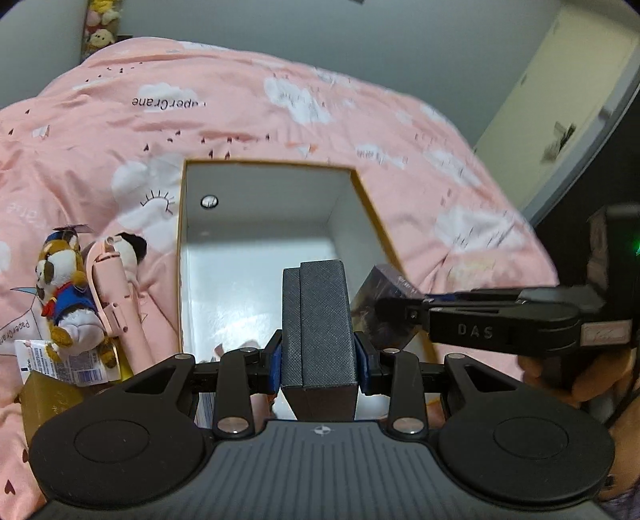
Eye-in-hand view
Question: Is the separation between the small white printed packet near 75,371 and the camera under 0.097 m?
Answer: no

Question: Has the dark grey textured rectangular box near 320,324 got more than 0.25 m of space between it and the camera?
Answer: no

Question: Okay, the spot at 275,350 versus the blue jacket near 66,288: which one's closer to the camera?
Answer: The spot at 275,350, I think.

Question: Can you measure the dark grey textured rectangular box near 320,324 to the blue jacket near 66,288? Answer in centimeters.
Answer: Somewhere around 23.6 cm.

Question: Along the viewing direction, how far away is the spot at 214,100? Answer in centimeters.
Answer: The depth is 59.5 cm.

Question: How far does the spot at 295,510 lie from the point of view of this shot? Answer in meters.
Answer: I'd say 0.038 m.

